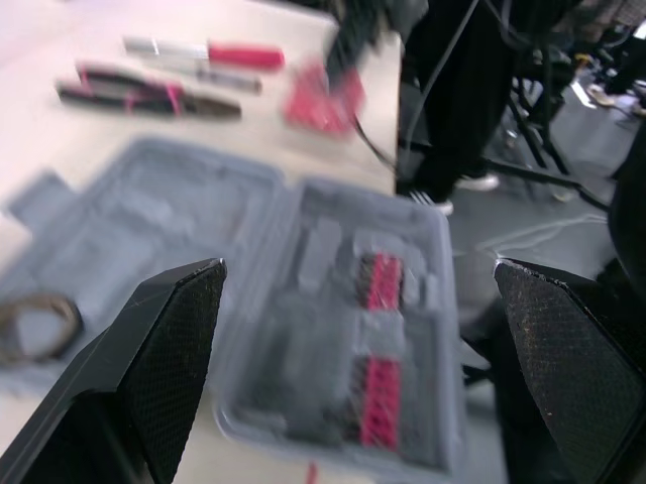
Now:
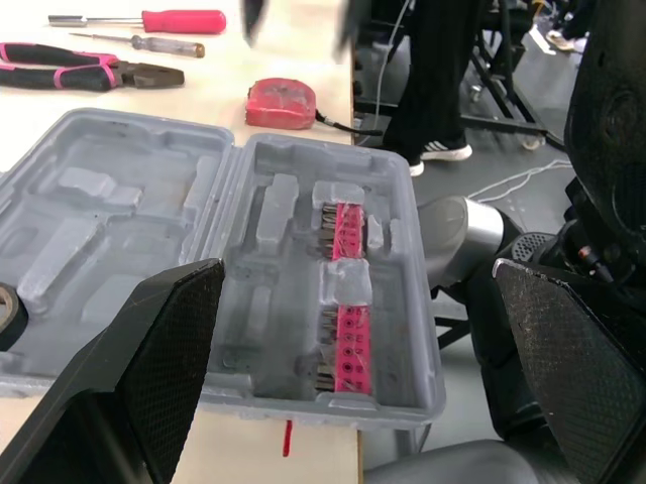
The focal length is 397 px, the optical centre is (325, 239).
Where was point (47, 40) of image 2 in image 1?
[122, 67]
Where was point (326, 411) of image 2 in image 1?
[351, 461]
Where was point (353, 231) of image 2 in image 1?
[391, 284]
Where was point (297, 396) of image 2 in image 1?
[325, 443]
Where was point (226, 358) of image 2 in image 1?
[261, 396]
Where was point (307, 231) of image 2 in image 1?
[346, 277]
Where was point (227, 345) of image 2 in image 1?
[263, 383]
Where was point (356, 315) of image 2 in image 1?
[388, 368]
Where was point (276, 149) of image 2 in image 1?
[322, 194]
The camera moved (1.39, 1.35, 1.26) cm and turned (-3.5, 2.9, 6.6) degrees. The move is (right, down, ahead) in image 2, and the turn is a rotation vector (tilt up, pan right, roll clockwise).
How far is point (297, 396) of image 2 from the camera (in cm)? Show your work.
In image 1: (325, 443)
Lens distortion: small
Without the rotation = (325, 443) rotated by (3.5, -2.9, -6.6) degrees = (327, 413)
Shift in x = 327 - 297 = 30 px
Pixels from centre = 327 - 325 = 2 px
Depth = (focal length × move right - pixels from centre × move ahead) / shift = (397 × 1.39 - 2 × 1.26) / 30 = (551.83 - 2.52) / 30 = 549.31 / 30 = 18.3 cm
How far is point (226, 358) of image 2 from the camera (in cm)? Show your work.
In image 1: (261, 396)
Lens distortion: small
Without the rotation = (261, 396) rotated by (3.5, -2.9, -6.6) degrees = (259, 377)
Shift in x = 259 - 226 = 33 px
Pixels from centre = 259 - 325 = -66 px
Depth = (focal length × move right - pixels from centre × move ahead) / shift = (397 × 1.39 - (-66) × 1.26) / 33 = (551.83 - (-83.16)) / 33 = 634.99 / 33 = 19.2 cm
